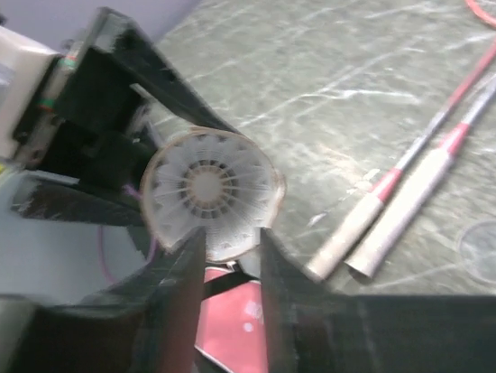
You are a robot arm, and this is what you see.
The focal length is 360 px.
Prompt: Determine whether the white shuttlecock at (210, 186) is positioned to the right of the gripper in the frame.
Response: No.

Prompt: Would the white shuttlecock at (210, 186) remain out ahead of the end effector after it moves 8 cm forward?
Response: No.

